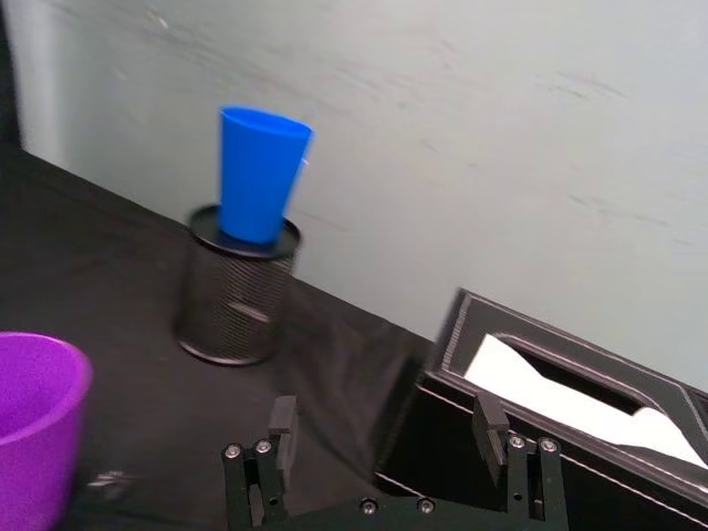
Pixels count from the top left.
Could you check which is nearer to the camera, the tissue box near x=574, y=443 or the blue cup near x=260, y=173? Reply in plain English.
The tissue box, by the look of it.
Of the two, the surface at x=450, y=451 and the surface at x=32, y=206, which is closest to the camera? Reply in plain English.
Pretty sure it's the surface at x=450, y=451.
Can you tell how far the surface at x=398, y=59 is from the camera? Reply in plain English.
Around 25 in.
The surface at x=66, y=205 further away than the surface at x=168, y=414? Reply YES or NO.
YES
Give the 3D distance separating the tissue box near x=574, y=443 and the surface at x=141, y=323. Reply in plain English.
I'd say 12 in.
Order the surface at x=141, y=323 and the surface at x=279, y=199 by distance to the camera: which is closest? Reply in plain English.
Looks like the surface at x=279, y=199.
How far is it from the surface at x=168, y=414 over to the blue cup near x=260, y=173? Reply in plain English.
About 6 in.
